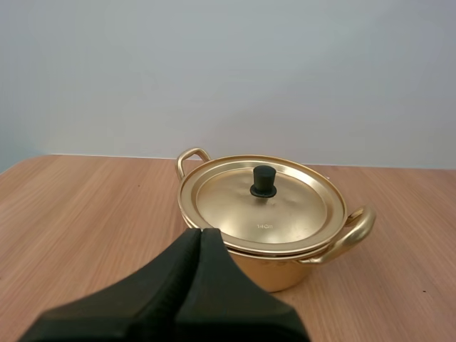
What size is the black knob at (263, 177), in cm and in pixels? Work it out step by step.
Real size ≈ 3.2 cm
Edge pixels: (263, 165), (263, 197)
Size in the image = 197 − 165 = 32 px
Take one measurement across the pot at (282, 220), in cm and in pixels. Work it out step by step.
Real size ≈ 18.9 cm
Edge pixels: (180, 156), (333, 259)
Size in the image = √((333 − 180)² + (259 − 156)²) = 184 px
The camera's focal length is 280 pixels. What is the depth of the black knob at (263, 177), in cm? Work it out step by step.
Depth = focal length × real size / size in the image = 280 × 3.2 / 32 = 28.0 cm
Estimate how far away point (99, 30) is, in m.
0.398
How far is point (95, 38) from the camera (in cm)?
40.4
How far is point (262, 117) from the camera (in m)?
0.465
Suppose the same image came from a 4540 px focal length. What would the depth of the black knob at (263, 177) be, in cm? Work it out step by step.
Depth = focal length × real size / size in the image = 4540 × 3.2 / 32 = 454.0 cm
